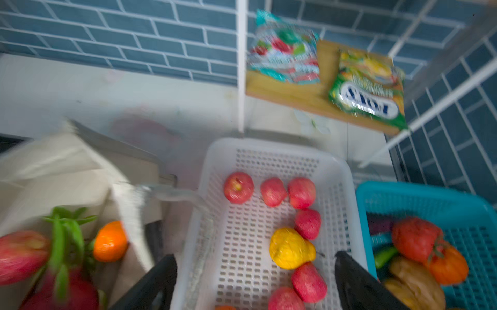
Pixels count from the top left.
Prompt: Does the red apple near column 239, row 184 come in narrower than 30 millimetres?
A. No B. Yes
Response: A

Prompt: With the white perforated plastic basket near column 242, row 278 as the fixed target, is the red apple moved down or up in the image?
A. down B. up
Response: A

